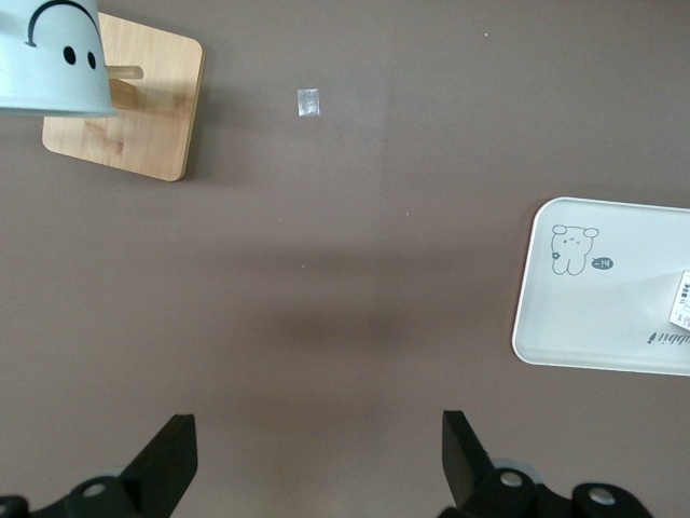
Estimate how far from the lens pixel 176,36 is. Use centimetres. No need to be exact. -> Pixel 176,36 sits about 46 centimetres away.
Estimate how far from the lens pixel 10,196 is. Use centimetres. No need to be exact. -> Pixel 10,196 sits about 50 centimetres away.
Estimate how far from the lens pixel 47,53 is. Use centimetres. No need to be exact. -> Pixel 47,53 sits about 22 centimetres away.
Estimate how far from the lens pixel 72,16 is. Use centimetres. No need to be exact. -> Pixel 72,16 sits about 23 centimetres away.
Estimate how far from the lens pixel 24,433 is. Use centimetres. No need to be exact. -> Pixel 24,433 sits about 57 centimetres away.
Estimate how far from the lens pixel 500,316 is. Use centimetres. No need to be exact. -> Pixel 500,316 sits about 54 centimetres away.
